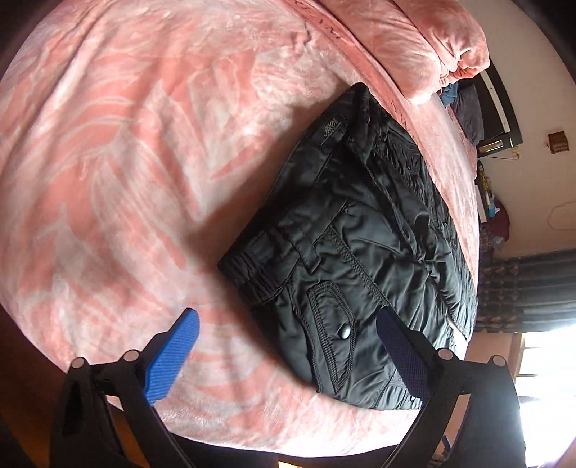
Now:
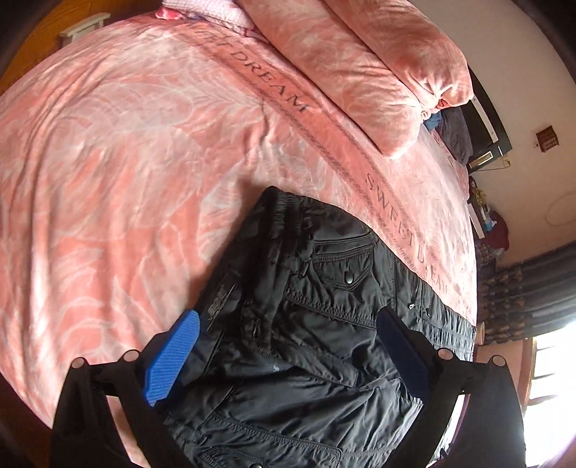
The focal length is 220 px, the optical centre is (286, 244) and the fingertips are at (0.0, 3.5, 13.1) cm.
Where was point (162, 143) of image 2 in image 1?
[223, 18]
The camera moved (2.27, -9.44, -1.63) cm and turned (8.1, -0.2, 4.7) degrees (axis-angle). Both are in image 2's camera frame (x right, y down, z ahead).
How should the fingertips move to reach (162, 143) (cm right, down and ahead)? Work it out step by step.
Same point in image 1: (223, 18)
Lens distortion: too large to triangulate
Depth by eye ≈ 21.0 cm
Right of the camera ≈ -14.7 cm
Down from the camera ≈ -11.9 cm
From the fingertips = (right, down, depth) - fingertips = (-14.7, -11.9, 21.0) - (0.0, 3.5, 13.1) = (-14.7, -15.4, 7.9) cm
Is that point where the fingertips would close? no
